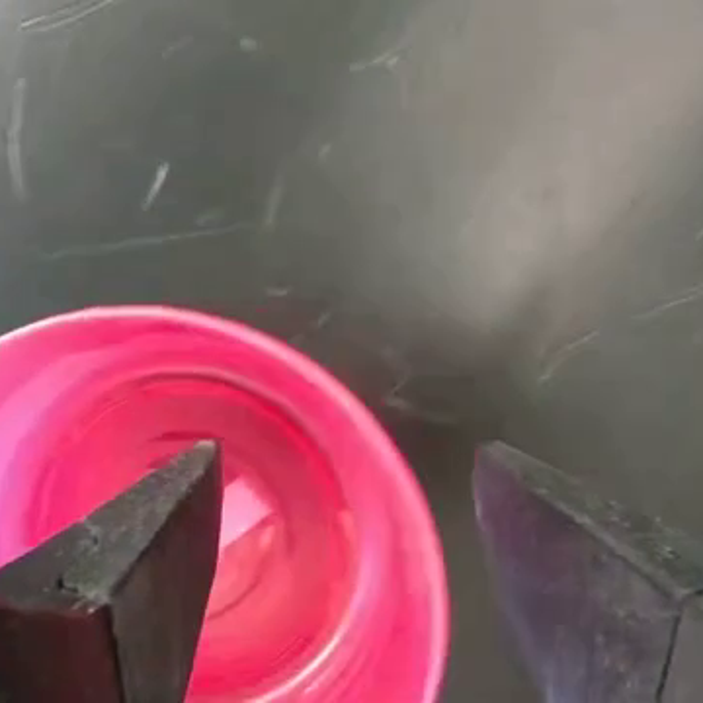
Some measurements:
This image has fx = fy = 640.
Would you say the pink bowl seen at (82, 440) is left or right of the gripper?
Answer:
left
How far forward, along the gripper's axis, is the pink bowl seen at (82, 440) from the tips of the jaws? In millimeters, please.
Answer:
around 48 mm
